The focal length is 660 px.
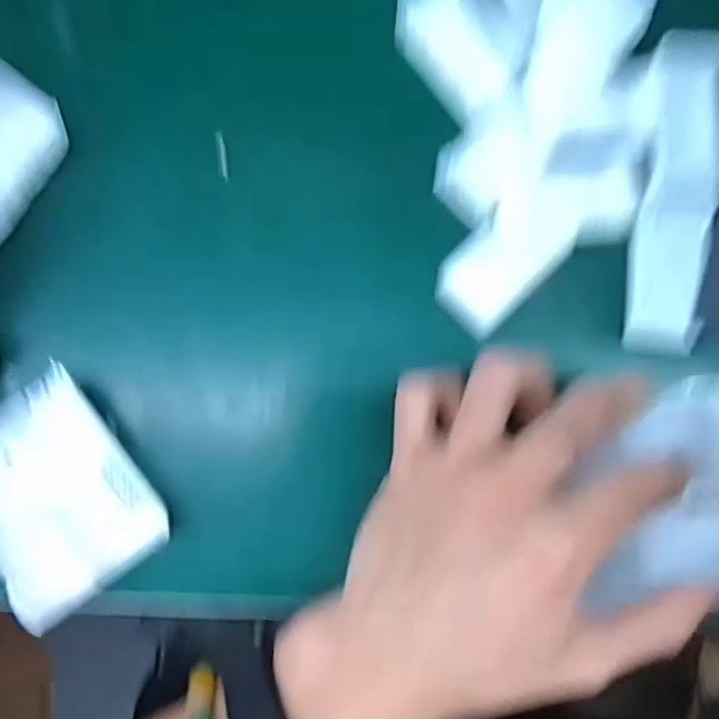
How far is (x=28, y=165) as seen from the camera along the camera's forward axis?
265mm

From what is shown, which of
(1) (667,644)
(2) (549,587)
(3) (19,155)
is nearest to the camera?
(2) (549,587)

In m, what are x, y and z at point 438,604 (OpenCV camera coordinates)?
(0.026, 0.082, 0.219)

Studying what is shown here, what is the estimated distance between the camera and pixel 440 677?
0.718 feet

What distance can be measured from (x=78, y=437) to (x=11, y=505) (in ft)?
0.126

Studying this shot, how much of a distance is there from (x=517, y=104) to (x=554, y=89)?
0.60 inches

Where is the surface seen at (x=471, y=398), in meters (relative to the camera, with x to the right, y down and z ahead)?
(0.040, 0.015, 0.244)

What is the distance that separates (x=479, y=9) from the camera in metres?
0.286

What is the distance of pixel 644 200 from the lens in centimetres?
28.5

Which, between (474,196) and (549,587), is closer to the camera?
(549,587)

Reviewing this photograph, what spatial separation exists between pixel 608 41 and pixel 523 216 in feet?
0.255

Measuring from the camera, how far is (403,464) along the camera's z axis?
0.253 m

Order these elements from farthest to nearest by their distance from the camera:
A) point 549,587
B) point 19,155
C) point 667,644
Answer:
point 19,155 > point 667,644 > point 549,587

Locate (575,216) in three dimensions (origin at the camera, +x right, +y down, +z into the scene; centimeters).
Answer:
(8.6, -5.7, 28.4)

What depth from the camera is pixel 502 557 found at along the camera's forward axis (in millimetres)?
217

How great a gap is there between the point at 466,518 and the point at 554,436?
41 mm

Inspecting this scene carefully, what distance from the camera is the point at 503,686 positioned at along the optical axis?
222 mm

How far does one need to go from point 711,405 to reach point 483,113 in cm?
14.4

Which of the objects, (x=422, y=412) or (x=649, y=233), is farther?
(x=649, y=233)

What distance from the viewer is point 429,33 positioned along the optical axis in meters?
0.286

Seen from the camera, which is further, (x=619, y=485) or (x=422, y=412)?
(x=422, y=412)

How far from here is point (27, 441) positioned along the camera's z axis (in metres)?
0.263

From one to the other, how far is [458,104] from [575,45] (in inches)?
1.99
